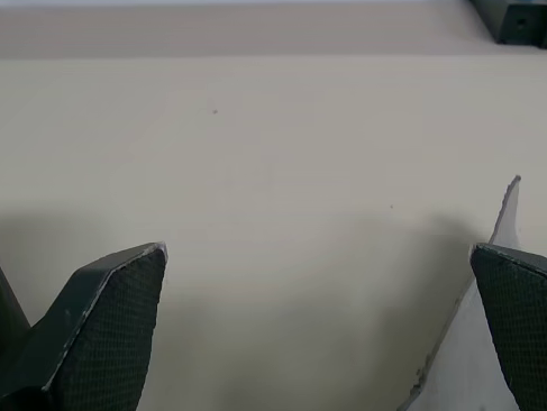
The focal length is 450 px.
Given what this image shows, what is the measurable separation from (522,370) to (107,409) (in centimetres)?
7.3

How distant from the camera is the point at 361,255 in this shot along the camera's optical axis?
21.2 centimetres

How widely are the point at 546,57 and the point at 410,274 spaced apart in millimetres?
329

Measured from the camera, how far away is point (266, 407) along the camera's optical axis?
0.495ft

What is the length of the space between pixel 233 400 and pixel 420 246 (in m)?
0.117

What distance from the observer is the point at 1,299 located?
11.9cm

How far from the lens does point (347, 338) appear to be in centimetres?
17.4

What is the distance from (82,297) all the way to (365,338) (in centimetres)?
13.0

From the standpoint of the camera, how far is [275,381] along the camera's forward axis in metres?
0.159

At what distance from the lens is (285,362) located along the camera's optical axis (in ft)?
0.545

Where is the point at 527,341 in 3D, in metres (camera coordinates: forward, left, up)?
(0.077, -0.046, -0.025)

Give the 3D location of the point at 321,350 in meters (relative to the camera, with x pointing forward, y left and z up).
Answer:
(0.170, -0.019, -0.057)

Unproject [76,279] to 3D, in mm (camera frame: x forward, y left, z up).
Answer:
(74, 33, -13)

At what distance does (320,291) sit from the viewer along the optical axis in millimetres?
195

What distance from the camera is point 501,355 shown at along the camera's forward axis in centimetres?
8.7

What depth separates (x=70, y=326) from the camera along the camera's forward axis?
63 mm

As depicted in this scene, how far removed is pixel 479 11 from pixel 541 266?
21.32 inches
